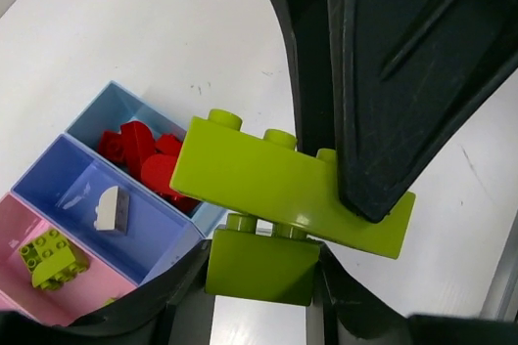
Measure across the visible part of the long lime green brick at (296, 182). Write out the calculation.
Real size: about 1.9 cm
Edge pixels: (283, 223), (306, 154)
Apparent size = sqrt((306 - 283)^2 + (223 - 154)^2) = 73 px
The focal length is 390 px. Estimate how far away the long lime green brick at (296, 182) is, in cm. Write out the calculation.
Distance from the camera = focal length * real size / apparent size = 390 * 1.9 / 73 = 10.2 cm
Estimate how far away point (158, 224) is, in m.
0.43
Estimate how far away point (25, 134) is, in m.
0.46
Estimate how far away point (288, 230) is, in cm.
11.8
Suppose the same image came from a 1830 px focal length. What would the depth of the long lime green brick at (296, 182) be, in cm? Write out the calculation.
Distance from the camera = focal length * real size / apparent size = 1830 * 1.9 / 73 = 47.6 cm
